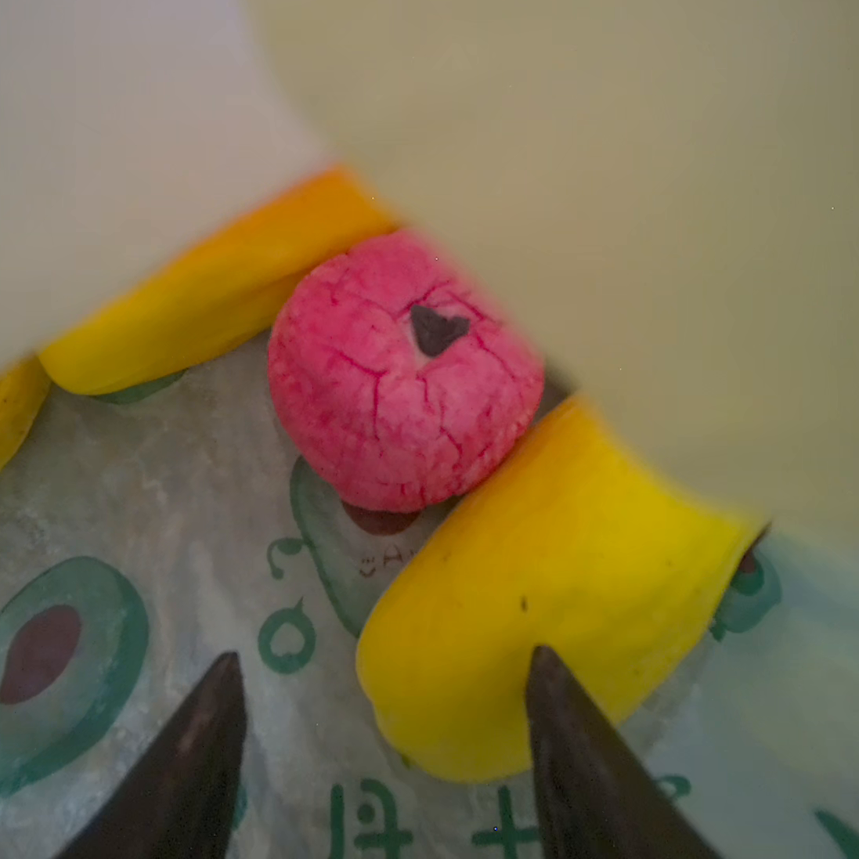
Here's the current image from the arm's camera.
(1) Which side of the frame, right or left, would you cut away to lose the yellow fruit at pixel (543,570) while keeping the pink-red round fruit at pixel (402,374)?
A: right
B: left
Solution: A
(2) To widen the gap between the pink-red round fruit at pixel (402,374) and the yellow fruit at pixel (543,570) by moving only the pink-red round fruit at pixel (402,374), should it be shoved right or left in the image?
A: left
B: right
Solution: A
